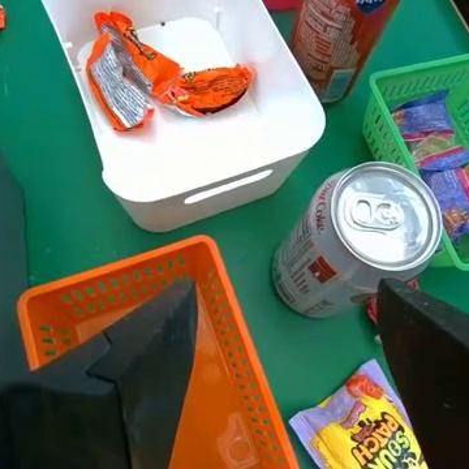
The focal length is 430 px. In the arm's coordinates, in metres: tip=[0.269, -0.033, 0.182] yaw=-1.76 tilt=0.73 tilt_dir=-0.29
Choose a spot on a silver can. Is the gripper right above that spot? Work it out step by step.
Silver can: pixel (360, 254)
Where the gripper would land: (242, 355)
Error right in the image ~ 0.046 m
Error up in the image ~ 0.036 m
Image right, in the arm's axes = (cos(yaw), sin(yaw)) = (cos(-1.76), sin(-1.76)) = (-0.188, -0.982)
Image up, in the arm's axes = (-sin(yaw), cos(yaw)) = (0.982, -0.188)
Move = error right * image right + error up * image up = 0.046 * (-0.188, -0.982) + 0.036 * (0.982, -0.188) = (0.027, -0.052) m
Target = tip + move = (0.269, -0.033) + (0.027, -0.052) = (0.296, -0.085) m
Length of the move = sqrt(0.027**2 + (-0.052)**2) = 0.059 m
Lined up (within 0.02 m)? 0.059 >= 0.02, so no
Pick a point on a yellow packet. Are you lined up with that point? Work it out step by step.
Yellow packet: pixel (365, 424)
Where the gripper would land: (242, 355)
Error right in the image ~ 0.079 m
Error up in the image ~ -0.038 m
Image right, in the arm's axes = (cos(yaw), sin(yaw)) = (cos(-1.76), sin(-1.76)) = (-0.188, -0.982)
Image up, in the arm's axes = (-sin(yaw), cos(yaw)) = (0.982, -0.188)
Move = error right * image right + error up * image up = 0.079 * (-0.188, -0.982) + (-0.038) * (0.982, -0.188) = (-0.052, -0.070) m
Target = tip + move = (0.269, -0.033) + (-0.052, -0.070) = (0.217, -0.103) m
Length of the move = sqrt((-0.052)**2 + (-0.070)**2) = 0.087 m
Lined up (within 0.02 m)? 0.087 >= 0.02, so no
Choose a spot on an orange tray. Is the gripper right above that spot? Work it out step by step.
Orange tray: pixel (211, 379)
Where the gripper would land: (242, 355)
Error right in the image ~ -0.016 m
Error up in the image ~ -0.011 m
Image right, in the arm's axes = (cos(yaw), sin(yaw)) = (cos(-1.76), sin(-1.76)) = (-0.188, -0.982)
Image up, in the arm's axes = (-sin(yaw), cos(yaw)) = (0.982, -0.188)
Move = error right * image right + error up * image up = -0.016 * (-0.188, -0.982) + (-0.011) * (0.982, -0.188) = (-0.008, 0.018) m
Target = tip + move = (0.269, -0.033) + (-0.008, 0.018) = (0.261, -0.015) m
Length of the move = sqrt((-0.008)**2 + 0.018**2) = 0.01970 m
Lined up (within 0.02 m)? 0.01970 < 0.02, so yes
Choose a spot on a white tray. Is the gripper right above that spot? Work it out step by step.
White tray: pixel (220, 155)
Where the gripper would land: (242, 355)
Error right in the image ~ -0.014 m
Error up in the image ~ 0.153 m
Image right, in the arm's axes = (cos(yaw), sin(yaw)) = (cos(-1.76), sin(-1.76)) = (-0.188, -0.982)
Image up, in the arm's axes = (-sin(yaw), cos(yaw)) = (0.982, -0.188)
Move = error right * image right + error up * image up = -0.014 * (-0.188, -0.982) + 0.153 * (0.982, -0.188) = (0.153, -0.015) m
Target = tip + move = (0.269, -0.033) + (0.153, -0.015) = (0.422, -0.048) m
Length of the move = sqrt(0.153**2 + (-0.015)**2) = 0.154 m
Lined up (within 0.02 m)? 0.154 >= 0.02, so no
